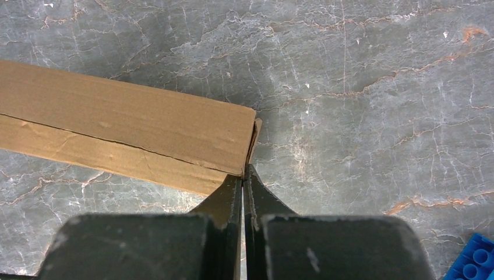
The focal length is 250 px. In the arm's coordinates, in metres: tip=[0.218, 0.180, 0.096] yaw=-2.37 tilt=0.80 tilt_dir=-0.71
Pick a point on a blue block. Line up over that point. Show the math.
Blue block: pixel (472, 268)
Spot straight below the gripper: (253, 149)
Offset right in the picture ≈ 0.196 m
Offset up in the picture ≈ -0.103 m
Picture right, in the arm's axes = (cos(yaw), sin(yaw)) = (cos(-2.37), sin(-2.37)) = (-0.717, -0.697)
Picture up, in the arm's axes = (-sin(yaw), cos(yaw)) = (0.697, -0.717)
Move = offset right × picture right + offset up × picture up = 0.196 × (-0.717, -0.697) + (-0.103) × (0.697, -0.717) = (-0.212, -0.063) m
Target = tip + move = (0.218, 0.180) + (-0.212, -0.063) = (0.006, 0.117) m
Distance to move = √((-0.212)² + (-0.063)²) = 0.221 m
Lined up to begin with (within 0.02 m)? 0.221 ≥ 0.02, so no
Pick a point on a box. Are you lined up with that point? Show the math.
Box: pixel (170, 138)
Spot straight below the gripper: (253, 149)
Offset right in the picture ≈ -0.037 m
Offset up in the picture ≈ 0.019 m
Picture right, in the arm's axes = (cos(yaw), sin(yaw)) = (cos(-2.37), sin(-2.37)) = (-0.717, -0.697)
Picture up, in the arm's axes = (-sin(yaw), cos(yaw)) = (0.697, -0.717)
Move = offset right × picture right + offset up × picture up = -0.037 × (-0.717, -0.697) + 0.019 × (0.697, -0.717) = (0.040, 0.012) m
Target = tip + move = (0.218, 0.180) + (0.040, 0.012) = (0.258, 0.192) m
Distance to move = √(0.040² + 0.012²) = 0.042 m
Lined up (within 0.02 m)? 0.042 ≥ 0.02, so no
